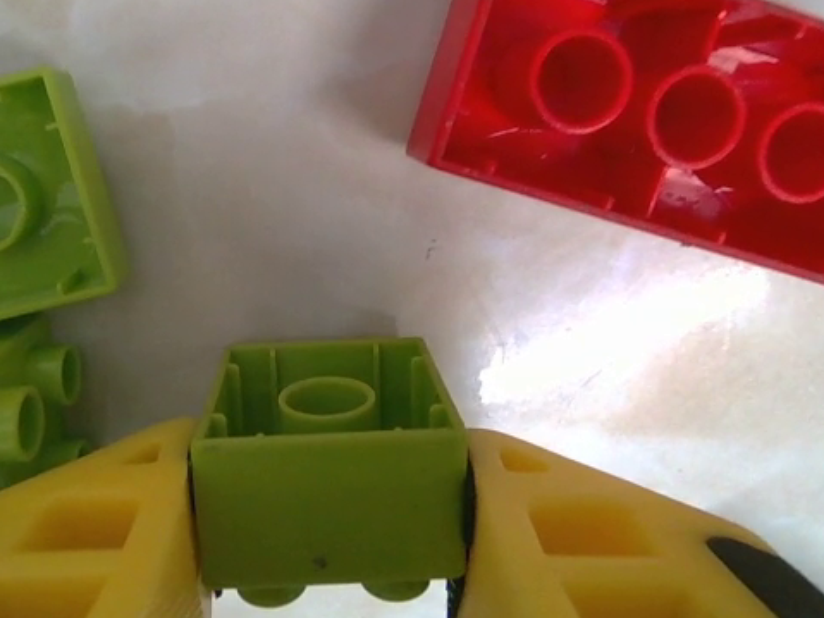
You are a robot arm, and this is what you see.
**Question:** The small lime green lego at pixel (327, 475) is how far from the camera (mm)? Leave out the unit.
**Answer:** 76

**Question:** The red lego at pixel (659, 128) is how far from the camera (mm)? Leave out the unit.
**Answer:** 92

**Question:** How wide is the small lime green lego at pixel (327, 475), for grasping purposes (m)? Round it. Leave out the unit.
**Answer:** 0.03

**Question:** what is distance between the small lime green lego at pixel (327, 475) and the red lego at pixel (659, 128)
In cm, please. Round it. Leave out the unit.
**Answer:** 6

